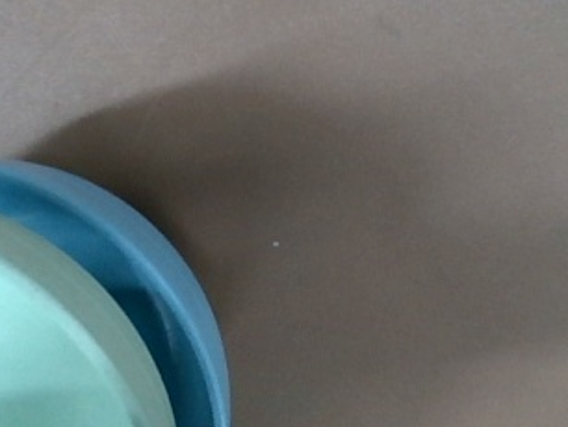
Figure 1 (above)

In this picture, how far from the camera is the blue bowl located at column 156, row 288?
16 cm
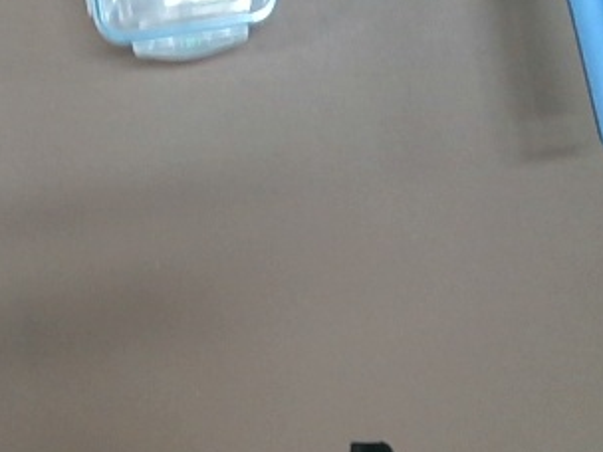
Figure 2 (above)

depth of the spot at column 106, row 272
61 cm
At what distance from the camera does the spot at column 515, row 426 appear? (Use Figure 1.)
21 cm
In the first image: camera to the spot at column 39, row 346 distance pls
17 cm
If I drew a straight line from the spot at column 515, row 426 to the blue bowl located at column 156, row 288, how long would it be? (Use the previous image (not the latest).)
11 cm
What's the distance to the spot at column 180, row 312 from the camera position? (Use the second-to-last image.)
16 cm
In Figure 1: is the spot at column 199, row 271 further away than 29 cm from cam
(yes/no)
no
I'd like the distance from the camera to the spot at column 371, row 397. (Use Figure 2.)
65 cm
